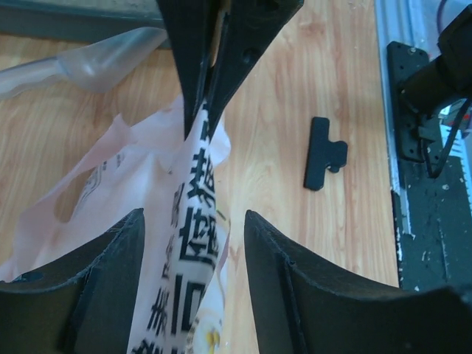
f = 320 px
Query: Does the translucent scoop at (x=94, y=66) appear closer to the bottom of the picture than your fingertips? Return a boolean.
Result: false
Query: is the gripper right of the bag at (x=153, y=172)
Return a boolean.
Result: true
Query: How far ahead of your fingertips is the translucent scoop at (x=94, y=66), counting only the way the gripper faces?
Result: 8.2 inches
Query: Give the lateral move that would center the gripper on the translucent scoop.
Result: 4.0 inches left
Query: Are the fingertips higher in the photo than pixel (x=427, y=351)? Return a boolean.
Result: true
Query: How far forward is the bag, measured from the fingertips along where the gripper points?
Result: 1.8 inches
